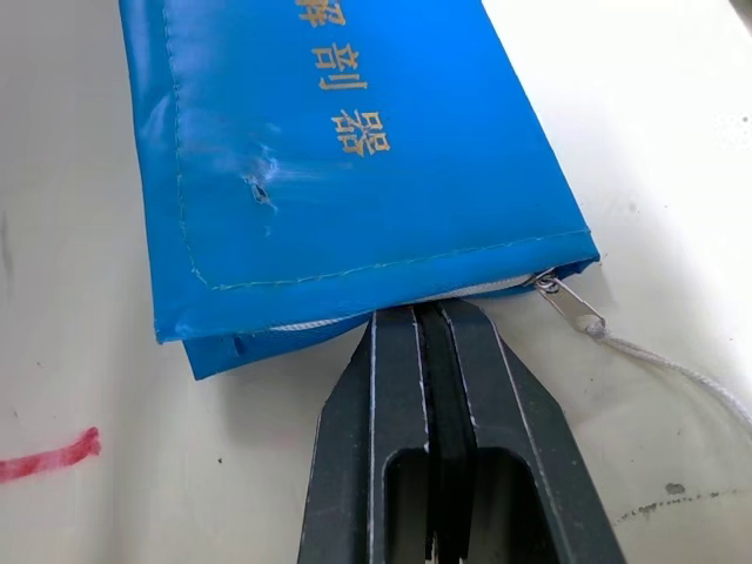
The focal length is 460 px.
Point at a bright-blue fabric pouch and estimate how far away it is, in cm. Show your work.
Pixel: (348, 161)
Edge pixels: (144, 190), (549, 146)
Apparent size = √((549 − 144)² + (190 − 146)²) = 407 px
Actual size ≈ 8.9 cm
Depth = focal length × actual size / apparent size = 460 × 8.9 / 407 = 10.1 cm
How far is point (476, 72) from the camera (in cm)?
11.3
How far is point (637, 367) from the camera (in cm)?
10.5
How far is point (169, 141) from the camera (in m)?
0.09
